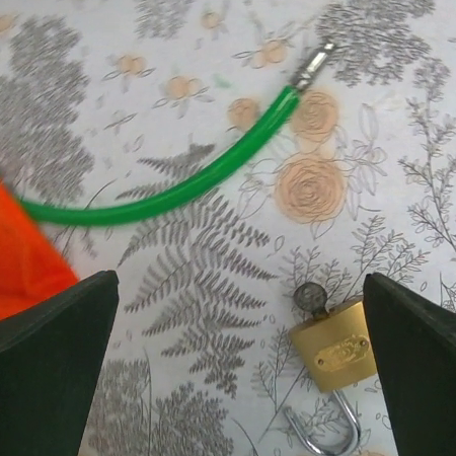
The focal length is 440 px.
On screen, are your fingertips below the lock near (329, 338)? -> No.
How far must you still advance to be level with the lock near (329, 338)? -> About 2.4 cm.
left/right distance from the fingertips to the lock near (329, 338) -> 4.7 cm to the right.
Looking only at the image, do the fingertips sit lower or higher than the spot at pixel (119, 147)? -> Lower.
